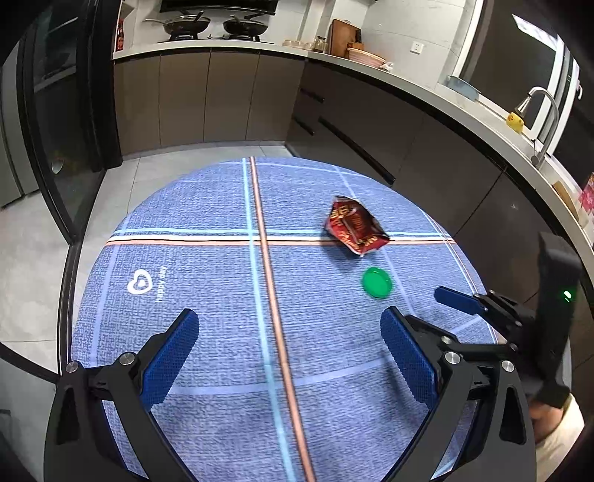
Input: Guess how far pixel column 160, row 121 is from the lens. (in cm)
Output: 111.3 centimeters
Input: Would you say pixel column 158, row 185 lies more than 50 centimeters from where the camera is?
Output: Yes
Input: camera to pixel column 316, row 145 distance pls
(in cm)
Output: 127.7 centimeters
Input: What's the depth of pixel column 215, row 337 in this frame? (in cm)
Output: 17.2 centimeters
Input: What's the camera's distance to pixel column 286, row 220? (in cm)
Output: 28.3 centimeters
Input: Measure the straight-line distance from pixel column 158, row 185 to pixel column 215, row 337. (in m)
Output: 1.240 meters
